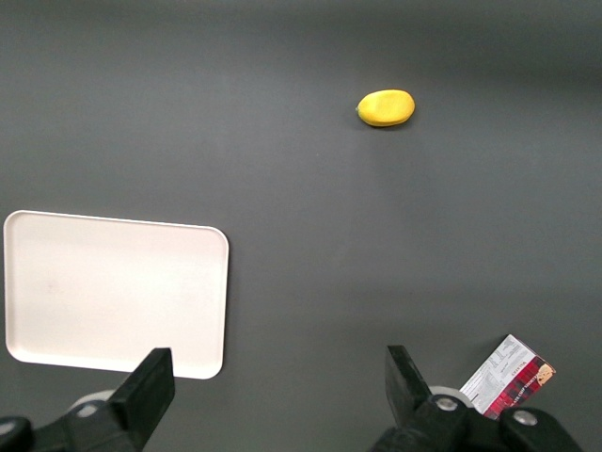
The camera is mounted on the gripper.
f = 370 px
3D dist the box @ x=512, y=375 to the tray @ x=113, y=293 (centimetres): 64.7
point x=395, y=217 distance from point x=490, y=63 (centimetres): 27.4
point x=159, y=223 depth value (centimetres): 58.8
distance camera to point x=395, y=217 (centimetres): 58.4
direct distance point x=384, y=235–point x=159, y=223 (centimetres): 36.3
the tray @ x=113, y=293 depth estimate (centimetres): 60.7
the box @ x=512, y=375 depth (from camera) (centimetres): 54.8
